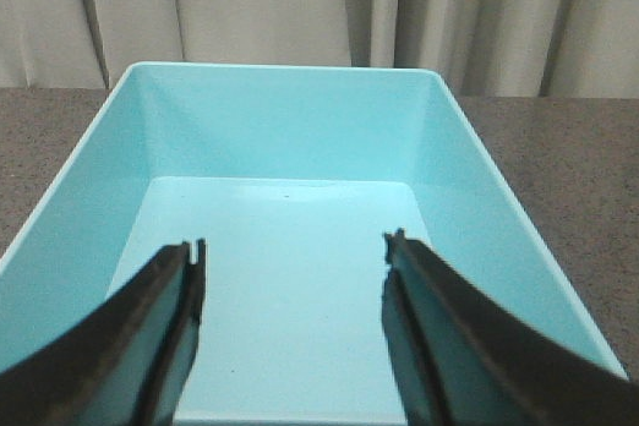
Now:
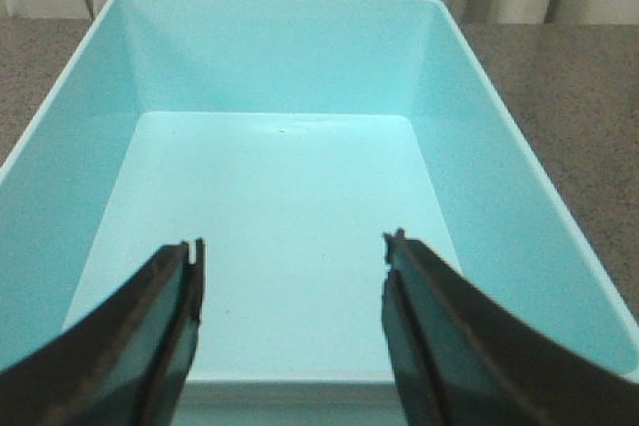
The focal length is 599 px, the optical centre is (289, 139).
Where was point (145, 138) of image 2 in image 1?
[155, 202]
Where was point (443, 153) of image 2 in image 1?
[443, 218]
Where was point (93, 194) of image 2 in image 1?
[105, 254]
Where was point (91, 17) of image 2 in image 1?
[106, 87]
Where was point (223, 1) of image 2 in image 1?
[233, 73]
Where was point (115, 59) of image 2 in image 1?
[130, 126]
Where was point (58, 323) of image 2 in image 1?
hidden
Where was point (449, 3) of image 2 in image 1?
[447, 76]
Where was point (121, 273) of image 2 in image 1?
hidden
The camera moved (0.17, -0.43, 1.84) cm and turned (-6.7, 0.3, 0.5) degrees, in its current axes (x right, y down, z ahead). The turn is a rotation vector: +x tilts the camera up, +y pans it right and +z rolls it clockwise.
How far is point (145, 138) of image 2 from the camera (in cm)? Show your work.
Same point in image 1: (155, 202)
Lens distortion: small
With the camera's turn undone = (155, 202) rotated by (6.7, -0.3, -0.5) degrees = (153, 133)
Shift in x = 153 − 145 = 8 px, too small to triangulate
Depth by eye ≈ 45.6 cm
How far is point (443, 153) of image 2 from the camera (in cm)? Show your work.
Same point in image 1: (443, 218)
Lens distortion: small
With the camera's turn undone = (443, 218) rotated by (6.7, -0.3, -0.5) degrees = (439, 146)
Shift in y = 146 − 153 = -7 px, too small to triangulate
Depth by eye ≈ 39.2 cm
